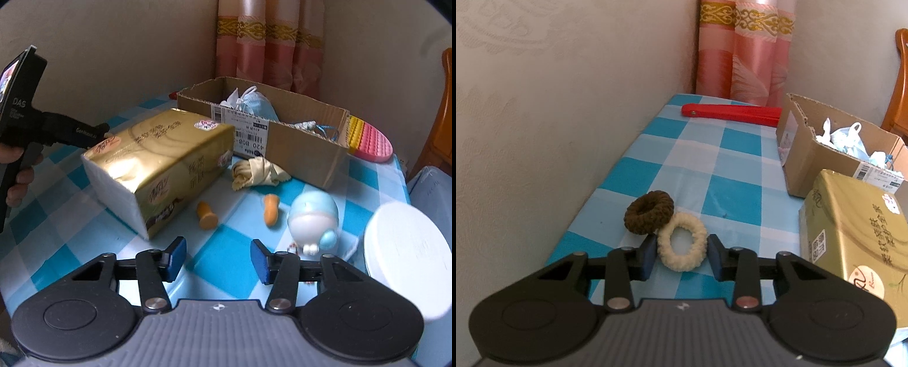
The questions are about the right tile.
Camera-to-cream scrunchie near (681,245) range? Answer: 15.8 centimetres
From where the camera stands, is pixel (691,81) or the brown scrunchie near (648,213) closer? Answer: the brown scrunchie near (648,213)
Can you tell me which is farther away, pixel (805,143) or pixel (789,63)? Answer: pixel (789,63)
